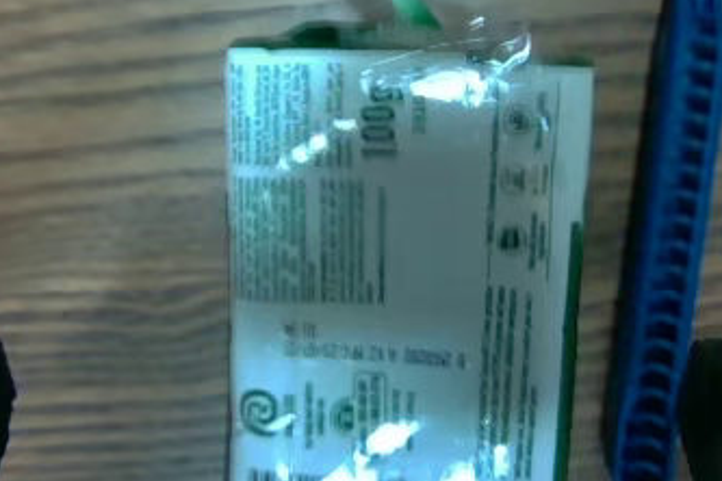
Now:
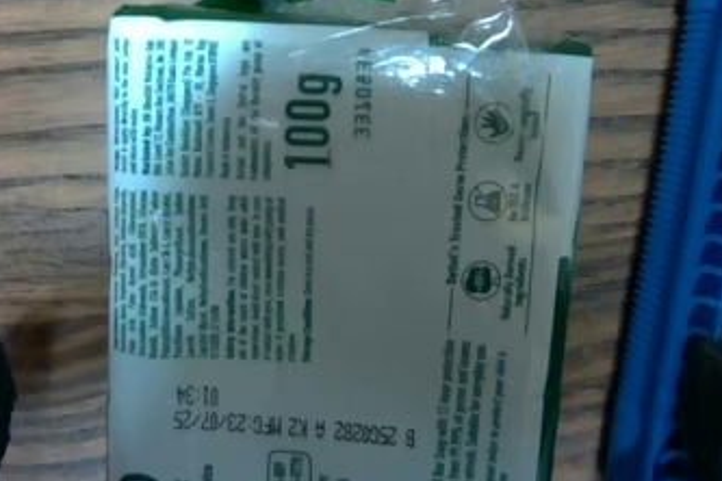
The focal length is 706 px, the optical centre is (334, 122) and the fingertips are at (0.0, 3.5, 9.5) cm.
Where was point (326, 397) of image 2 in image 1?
[397, 330]
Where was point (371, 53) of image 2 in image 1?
[424, 69]
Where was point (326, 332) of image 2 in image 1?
[395, 281]
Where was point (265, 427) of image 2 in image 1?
[351, 354]
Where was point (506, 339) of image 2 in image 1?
[532, 283]
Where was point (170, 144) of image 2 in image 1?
[275, 141]
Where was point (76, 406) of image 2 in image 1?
[195, 354]
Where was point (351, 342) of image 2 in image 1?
[415, 288]
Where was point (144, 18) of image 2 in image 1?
[252, 49]
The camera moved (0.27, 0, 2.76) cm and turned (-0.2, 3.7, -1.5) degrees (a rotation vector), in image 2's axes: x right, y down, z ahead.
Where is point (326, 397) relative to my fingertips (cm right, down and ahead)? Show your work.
In image 1: (397, 330)
Lens distortion: small
Corrected for the turn = (397, 330) rotated by (0.2, -3.7, 1.5) degrees = (346, 328)
Shift in y = 328 − 397 = -69 px
Pixels from centre = 328 − 122 = 206 px
Depth = (focal length × move down − pixels from centre × move ahead) / shift = (706 × 0 − 206 × 2.76) / (-69) = (0 − 568.56) / (-69) = -568.56 / (-69) = 8.2 cm
Right of the camera = (x − centre x) × depth / focal length = (326 − 334) × 8.2 / 706 = -0.1 cm
Down from the camera = (y − centre y) × depth / focal length = (397 − 122) × 8.2 / 706 = 3.2 cm
Offset = (right, down, depth) − fingertips = (-0.1, 3.2, 8.2) − (0.0, 3.5, 9.5) = (-0.1, -0.3, -1.3) cm
If I closed now, would that point be between the fingertips? yes
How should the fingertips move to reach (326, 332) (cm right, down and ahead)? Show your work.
In image 1: (395, 281)
Lens distortion: small
Corrected for the turn = (395, 281) rotated by (0.2, -3.7, 1.5) degrees = (345, 279)
Shift in y = 279 − 332 = -53 px
Pixels from centre = 279 − 122 = 157 px
Depth = (focal length × move down − pixels from centre × move ahead) / shift = (706 × 0 − 157 × 2.76) / (-53) = (0 − 433.32) / (-53) = -433.32 / (-53) = 8.2 cm
Right of the camera = (x − centre x) × depth / focal length = (326 − 334) × 8.2 / 706 = -0.1 cm
Down from the camera = (y − centre y) × depth / focal length = (332 − 122) × 8.2 / 706 = 2.4 cm
Offset = (right, down, depth) − fingertips = (-0.1, 2.4, 8.2) − (0.0, 3.5, 9.5) = (-0.1, -1.1, -1.3) cm
If I closed now, would that point be between the fingertips? maybe
